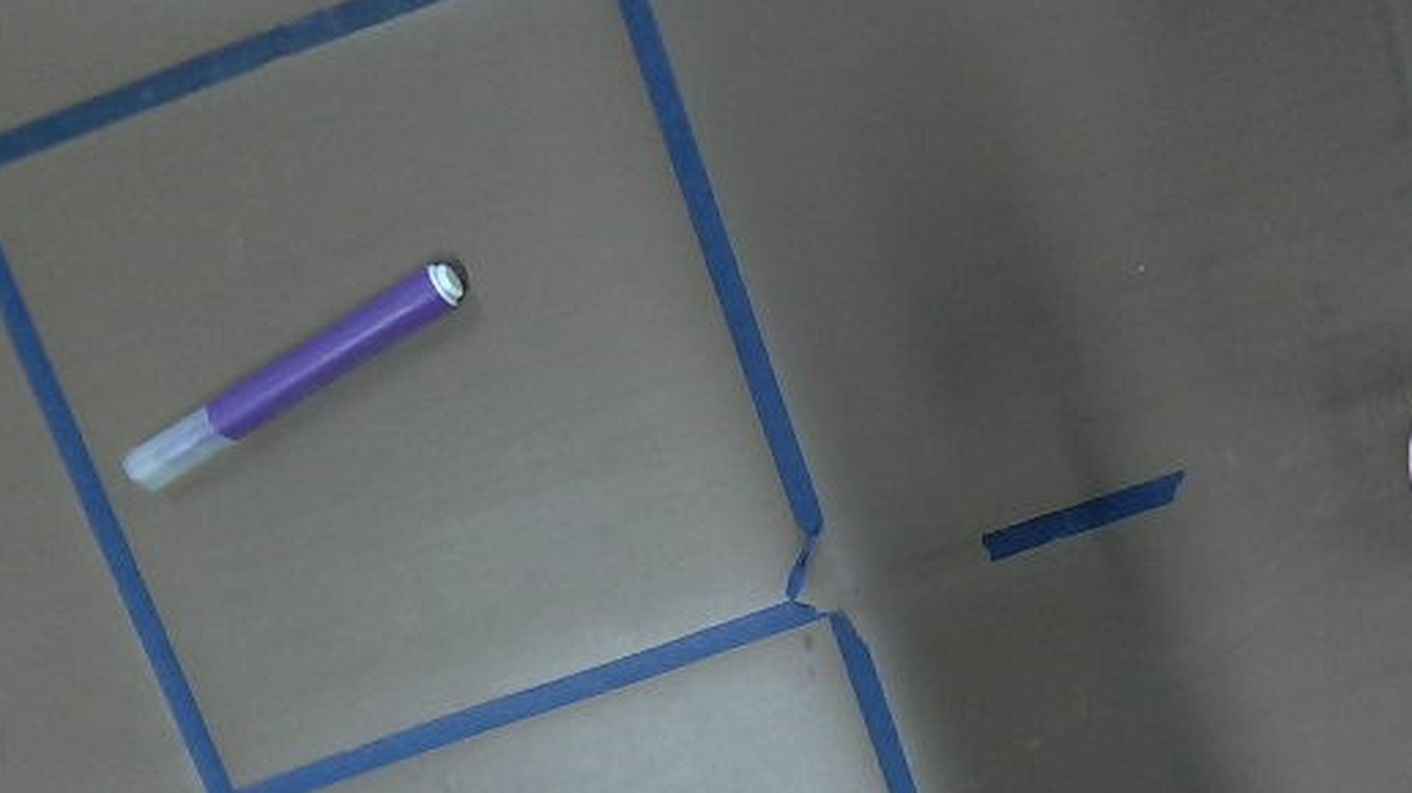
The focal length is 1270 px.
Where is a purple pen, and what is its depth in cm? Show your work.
Pixel: (428, 293)
Opposite edges: (133, 477), (460, 274)
Apparent size = √((460 − 133)² + (477 − 274)²) = 385 px
True size ≈ 14.0 cm
Distance from the camera = focal length × true size / apparent size = 1270 × 14.0 / 385 = 46.2 cm
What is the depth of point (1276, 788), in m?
0.465
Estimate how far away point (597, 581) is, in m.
0.456
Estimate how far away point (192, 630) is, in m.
0.461
